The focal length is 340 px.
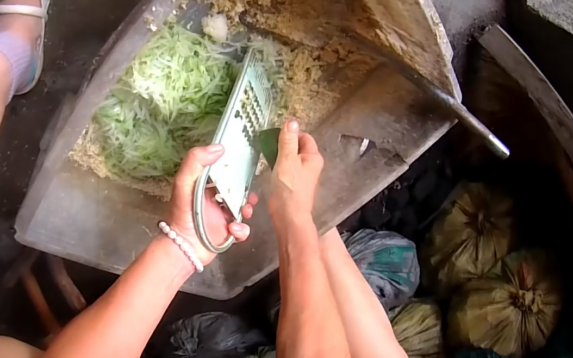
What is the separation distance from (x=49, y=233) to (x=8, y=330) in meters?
0.709

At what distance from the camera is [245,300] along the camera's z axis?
951mm

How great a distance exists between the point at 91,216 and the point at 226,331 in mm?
662

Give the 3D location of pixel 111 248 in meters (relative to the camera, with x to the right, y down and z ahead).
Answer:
(-0.224, 0.088, 0.382)

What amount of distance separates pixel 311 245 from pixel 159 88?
0.842 feet

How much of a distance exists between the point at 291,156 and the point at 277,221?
74 mm

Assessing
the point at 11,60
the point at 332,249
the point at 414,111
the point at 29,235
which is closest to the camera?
the point at 11,60

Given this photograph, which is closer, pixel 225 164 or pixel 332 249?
pixel 225 164

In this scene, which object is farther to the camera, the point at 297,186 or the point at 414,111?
the point at 414,111

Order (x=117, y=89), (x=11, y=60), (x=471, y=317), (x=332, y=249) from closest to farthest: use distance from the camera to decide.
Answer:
(x=11, y=60)
(x=117, y=89)
(x=332, y=249)
(x=471, y=317)

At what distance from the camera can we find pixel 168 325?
87.3 cm

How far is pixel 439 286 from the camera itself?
33.90 inches

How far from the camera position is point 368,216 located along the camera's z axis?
2.720ft

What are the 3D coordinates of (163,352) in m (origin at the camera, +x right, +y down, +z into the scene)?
(-0.344, 0.511, 0.838)

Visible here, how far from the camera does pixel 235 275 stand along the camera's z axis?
0.530m

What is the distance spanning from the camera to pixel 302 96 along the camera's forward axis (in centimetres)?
50.6

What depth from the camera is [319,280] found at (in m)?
0.341

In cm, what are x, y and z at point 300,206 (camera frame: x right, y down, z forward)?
(1.5, 2.9, 36.2)

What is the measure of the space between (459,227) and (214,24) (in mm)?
794

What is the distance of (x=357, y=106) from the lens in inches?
20.34

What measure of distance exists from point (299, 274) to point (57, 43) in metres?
0.402

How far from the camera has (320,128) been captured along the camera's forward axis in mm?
547

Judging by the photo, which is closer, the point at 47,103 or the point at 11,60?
the point at 11,60
